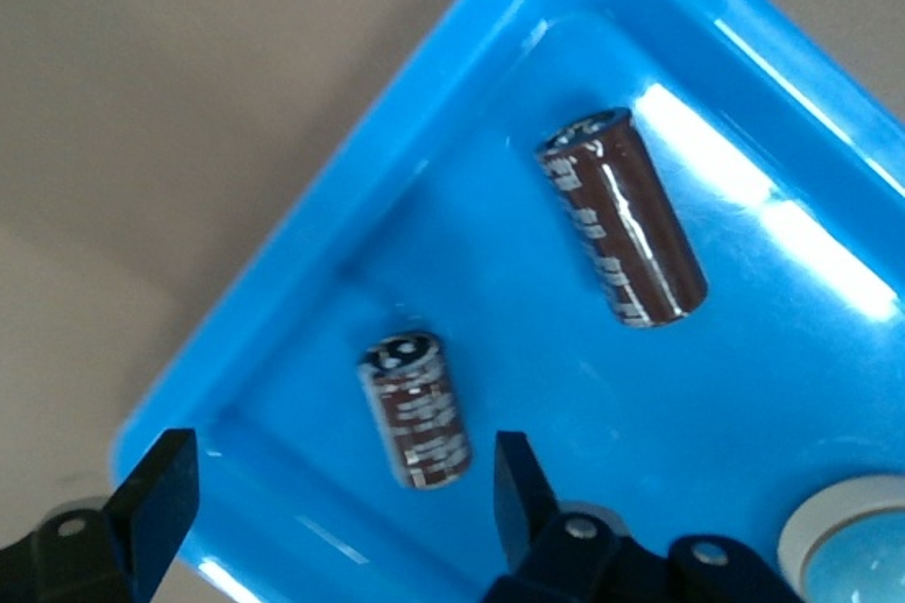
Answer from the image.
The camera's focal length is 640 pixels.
Am I supposed to move up or down in my camera frame to point at the longer capacitor @ (621, 217)? -> up
How far away from the fingertips is the short capacitor @ (416, 406)? In mm, please. Roughly is fine. Leave out the unit. -> 45
How far does the arm still need to advance before the fingertips are even with the longer capacitor @ (621, 217)? In mm, please. Roughly is fine. Leave out the unit. -> 19
Is the longer capacitor @ (621, 217) leftward or rightward of the gripper? -> right
